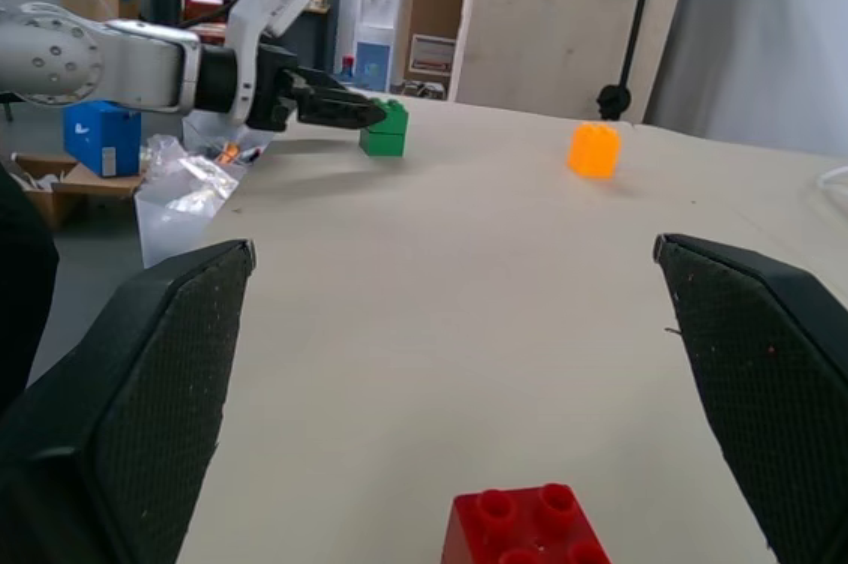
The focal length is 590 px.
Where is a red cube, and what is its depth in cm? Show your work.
Pixel: (530, 527)
Edges: (448, 525), (590, 525)
Apparent size = 590 - 448 = 142 px
Physical size ≈ 3.4 cm
Depth = focal length * physical size / apparent size = 590 * 3.4 / 142 = 14.1 cm
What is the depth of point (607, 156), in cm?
52.5
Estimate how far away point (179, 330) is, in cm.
7.3
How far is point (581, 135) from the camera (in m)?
0.533
